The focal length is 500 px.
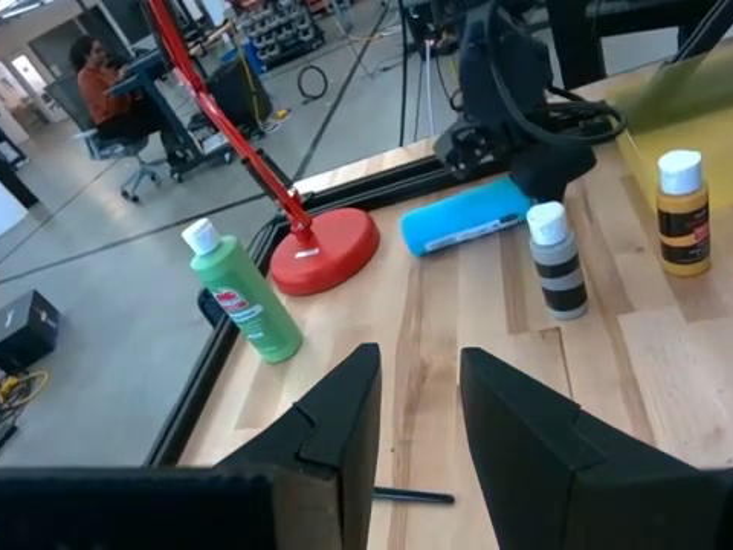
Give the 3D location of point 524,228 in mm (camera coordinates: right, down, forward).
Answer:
(167, -49, 518)

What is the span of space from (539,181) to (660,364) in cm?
16.9

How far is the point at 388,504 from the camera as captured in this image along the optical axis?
345mm

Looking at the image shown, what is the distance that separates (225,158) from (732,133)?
3996 mm

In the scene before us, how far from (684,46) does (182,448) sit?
2.166ft

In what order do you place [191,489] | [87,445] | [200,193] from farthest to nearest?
[200,193], [87,445], [191,489]

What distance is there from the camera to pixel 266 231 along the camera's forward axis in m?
0.738

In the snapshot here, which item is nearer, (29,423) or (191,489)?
(191,489)

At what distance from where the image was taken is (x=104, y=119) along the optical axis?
12.711 ft

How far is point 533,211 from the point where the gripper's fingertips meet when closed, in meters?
0.289

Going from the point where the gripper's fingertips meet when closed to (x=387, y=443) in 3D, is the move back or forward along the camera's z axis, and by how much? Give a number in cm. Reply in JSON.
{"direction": "forward", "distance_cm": 27.7}

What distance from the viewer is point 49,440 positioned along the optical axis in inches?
83.86

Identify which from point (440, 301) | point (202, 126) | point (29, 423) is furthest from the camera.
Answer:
point (202, 126)

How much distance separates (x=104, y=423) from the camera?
6.755 ft

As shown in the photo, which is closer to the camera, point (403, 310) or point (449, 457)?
point (449, 457)

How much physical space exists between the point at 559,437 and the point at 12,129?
616.7 cm

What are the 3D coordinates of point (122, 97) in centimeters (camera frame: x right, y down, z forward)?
(-187.3, -136.9, 382.5)

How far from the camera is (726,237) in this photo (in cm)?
39.8

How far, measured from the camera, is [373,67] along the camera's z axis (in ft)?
14.746

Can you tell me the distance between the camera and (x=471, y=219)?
51.8 cm

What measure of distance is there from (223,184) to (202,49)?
153.2 centimetres

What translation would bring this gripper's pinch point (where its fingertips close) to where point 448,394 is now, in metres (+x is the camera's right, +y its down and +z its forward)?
(0.054, 0.077, 0.289)

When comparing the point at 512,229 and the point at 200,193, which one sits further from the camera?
the point at 200,193

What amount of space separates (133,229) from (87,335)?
1.221m

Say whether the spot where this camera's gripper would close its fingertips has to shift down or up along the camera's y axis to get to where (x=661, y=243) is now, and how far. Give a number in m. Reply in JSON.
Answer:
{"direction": "up", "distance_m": 0.045}

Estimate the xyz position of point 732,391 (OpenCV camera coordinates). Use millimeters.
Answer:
(232, 74, 305)

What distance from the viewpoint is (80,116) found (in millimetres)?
3961
